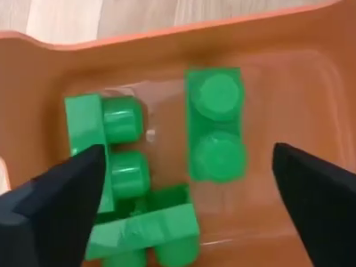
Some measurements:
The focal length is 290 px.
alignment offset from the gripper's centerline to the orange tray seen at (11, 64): left by 2.9 inches, up by 1.3 inches
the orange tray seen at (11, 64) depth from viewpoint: 4.7 inches
